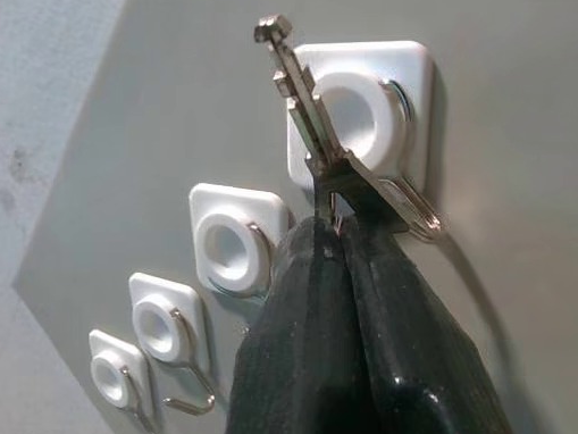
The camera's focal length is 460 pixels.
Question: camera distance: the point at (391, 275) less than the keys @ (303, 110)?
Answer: Yes.

